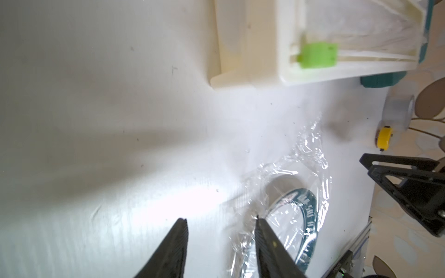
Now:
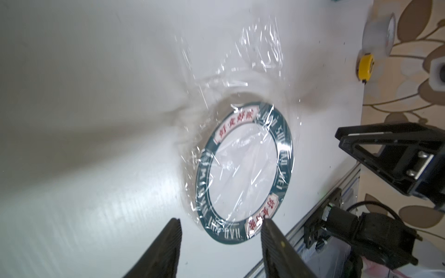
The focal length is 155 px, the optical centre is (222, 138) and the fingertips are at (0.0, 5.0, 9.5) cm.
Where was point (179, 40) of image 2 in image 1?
[244, 140]
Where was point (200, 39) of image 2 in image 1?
[259, 137]
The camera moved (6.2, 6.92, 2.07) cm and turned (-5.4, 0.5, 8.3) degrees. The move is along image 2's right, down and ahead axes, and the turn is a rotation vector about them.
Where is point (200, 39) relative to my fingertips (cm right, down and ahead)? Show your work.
Same point in image 1: (259, 137)
Lens distortion: small, but non-square pixels can throw off triangulation
Depth ≈ 15.6 cm
Right of the camera ≈ -2.2 cm
Down from the camera ≈ -9.3 cm
From the fingertips = (right, down, depth) - fingertips = (-2.2, -9.3, 15.6) - (0.0, 5.0, 9.5) = (-2.2, -14.3, 6.1) cm
Is that point where the fingertips would close? no
